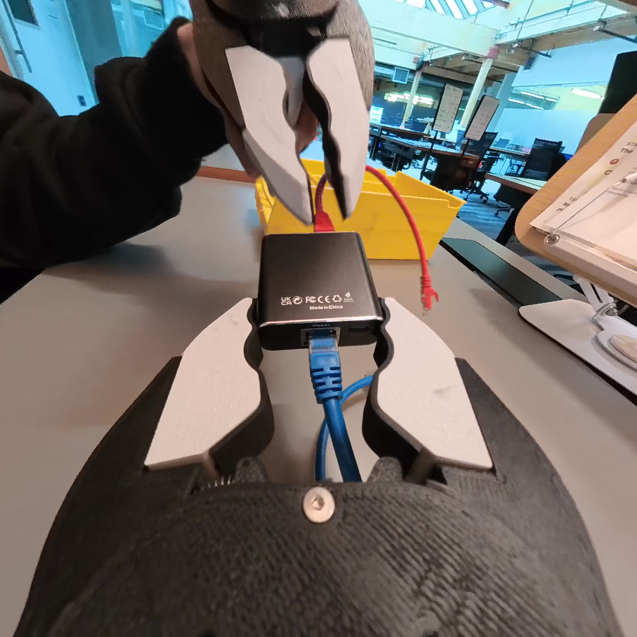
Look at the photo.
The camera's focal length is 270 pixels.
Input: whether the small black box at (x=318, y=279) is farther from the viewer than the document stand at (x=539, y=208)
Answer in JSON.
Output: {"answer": false}
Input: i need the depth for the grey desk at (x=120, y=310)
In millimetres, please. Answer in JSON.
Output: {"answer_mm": 255}
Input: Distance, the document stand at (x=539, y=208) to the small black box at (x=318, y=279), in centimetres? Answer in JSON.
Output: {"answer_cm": 35.7}
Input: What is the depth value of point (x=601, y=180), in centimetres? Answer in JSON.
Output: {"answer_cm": 28.2}
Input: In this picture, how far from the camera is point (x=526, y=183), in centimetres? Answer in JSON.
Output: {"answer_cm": 173.4}
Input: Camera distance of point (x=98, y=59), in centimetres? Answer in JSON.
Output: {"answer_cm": 382.2}
